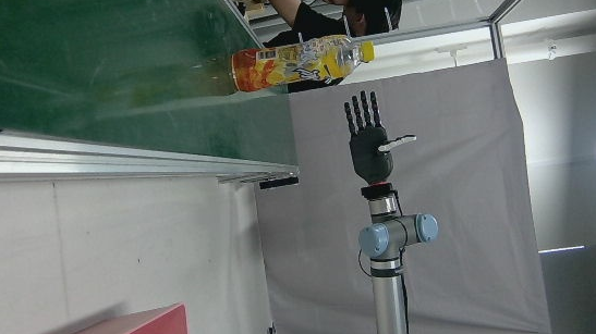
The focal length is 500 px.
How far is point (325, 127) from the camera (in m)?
1.753
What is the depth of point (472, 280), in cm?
168.4
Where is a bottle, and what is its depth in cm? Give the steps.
Location: (279, 65)
Endpoints: (300, 43), (305, 78)
Span in pixels = sqrt((305 - 300)^2 + (78 - 43)^2) = 35 px
Real span ≈ 5.7 cm
Distance = focal length * real span / span in pixels = 500 * 5.7 / 35 = 81.4 cm
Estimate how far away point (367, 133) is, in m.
1.374
